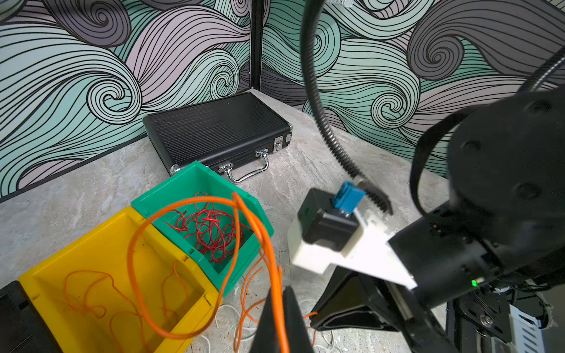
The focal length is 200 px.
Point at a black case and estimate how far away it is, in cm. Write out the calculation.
Location: (212, 133)
Endpoints: (156, 150), (285, 120)
Size in the image = sqrt((285 - 156)^2 + (150 - 120)^2) = 132 px
Physical size ≈ 29.8 cm
Depth = focal length * physical size / size in the image = 200 * 29.8 / 132 = 45.2 cm
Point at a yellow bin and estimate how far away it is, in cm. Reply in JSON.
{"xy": [97, 253], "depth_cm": 26.6}
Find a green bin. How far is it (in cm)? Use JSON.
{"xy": [195, 179], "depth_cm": 36.4}
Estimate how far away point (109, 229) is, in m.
0.268
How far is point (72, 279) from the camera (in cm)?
25.2
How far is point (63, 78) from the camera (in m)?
0.383
